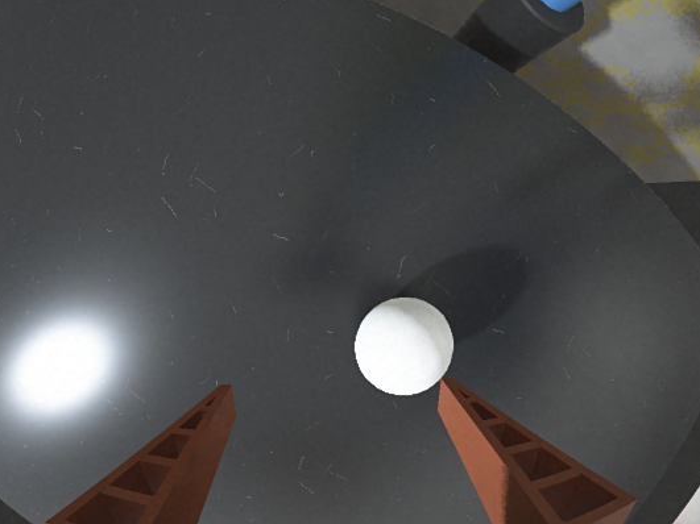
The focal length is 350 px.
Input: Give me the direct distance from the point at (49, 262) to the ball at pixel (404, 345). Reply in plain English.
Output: It comes to 30.0 centimeters.
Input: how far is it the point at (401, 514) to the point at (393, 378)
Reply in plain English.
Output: Around 21.5 centimeters.
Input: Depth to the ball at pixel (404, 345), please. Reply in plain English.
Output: Roughly 19.9 centimeters.
